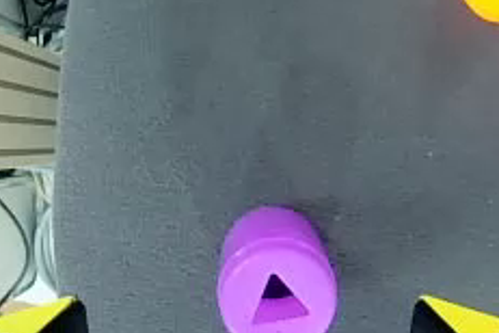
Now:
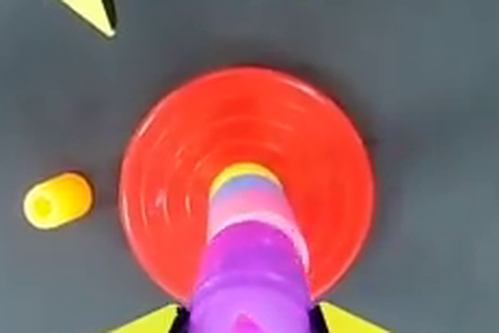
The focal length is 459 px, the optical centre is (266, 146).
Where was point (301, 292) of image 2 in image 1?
moved
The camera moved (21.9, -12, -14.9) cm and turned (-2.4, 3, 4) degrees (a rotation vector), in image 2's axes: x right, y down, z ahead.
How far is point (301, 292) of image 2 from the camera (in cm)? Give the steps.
In image 1: it moved, so can't triangulate
Estimated depth ≈ 10.9 cm
